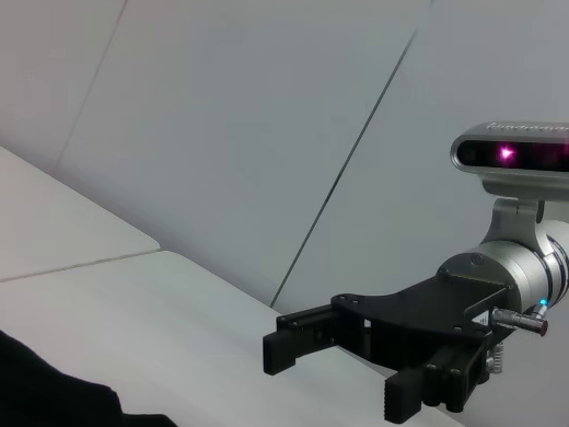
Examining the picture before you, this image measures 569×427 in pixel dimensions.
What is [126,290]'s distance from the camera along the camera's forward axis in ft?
2.29

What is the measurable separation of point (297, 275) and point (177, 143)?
0.25 meters

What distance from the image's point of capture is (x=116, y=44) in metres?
0.94

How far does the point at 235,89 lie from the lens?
91.0 centimetres

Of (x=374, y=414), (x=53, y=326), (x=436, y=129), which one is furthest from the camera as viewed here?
(x=436, y=129)

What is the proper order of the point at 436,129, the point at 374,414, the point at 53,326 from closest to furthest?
1. the point at 53,326
2. the point at 374,414
3. the point at 436,129

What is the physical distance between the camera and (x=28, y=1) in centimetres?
95.7

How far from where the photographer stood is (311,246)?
0.90 meters

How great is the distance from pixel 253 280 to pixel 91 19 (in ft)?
1.43

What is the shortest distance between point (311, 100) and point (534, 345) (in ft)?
1.36

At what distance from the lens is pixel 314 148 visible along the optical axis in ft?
2.93

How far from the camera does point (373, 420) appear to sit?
696 mm

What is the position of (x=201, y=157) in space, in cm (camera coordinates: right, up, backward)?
(-11.5, 7.9, -92.4)

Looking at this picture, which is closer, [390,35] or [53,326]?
[53,326]

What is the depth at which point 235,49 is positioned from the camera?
2.975ft

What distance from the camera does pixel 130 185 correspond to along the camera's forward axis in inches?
37.30

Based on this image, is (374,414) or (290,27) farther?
(290,27)

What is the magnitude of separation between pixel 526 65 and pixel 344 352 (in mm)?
417

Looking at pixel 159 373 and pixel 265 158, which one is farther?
pixel 265 158

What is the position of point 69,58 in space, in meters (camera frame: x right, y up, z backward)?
(-0.308, 0.222, -0.953)

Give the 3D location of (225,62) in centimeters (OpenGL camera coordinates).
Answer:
(-8.0, 20.5, -91.0)

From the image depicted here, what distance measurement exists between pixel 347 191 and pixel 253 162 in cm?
13.4

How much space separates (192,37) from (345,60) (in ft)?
0.70
